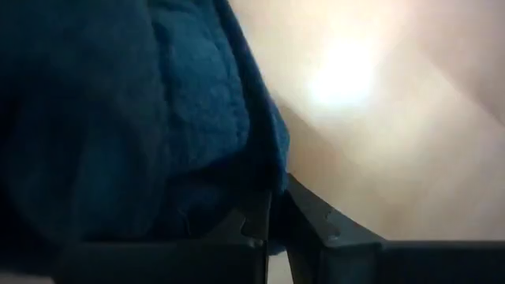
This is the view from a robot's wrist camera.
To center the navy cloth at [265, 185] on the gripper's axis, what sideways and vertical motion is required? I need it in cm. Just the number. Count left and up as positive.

[0.6, 0.8]

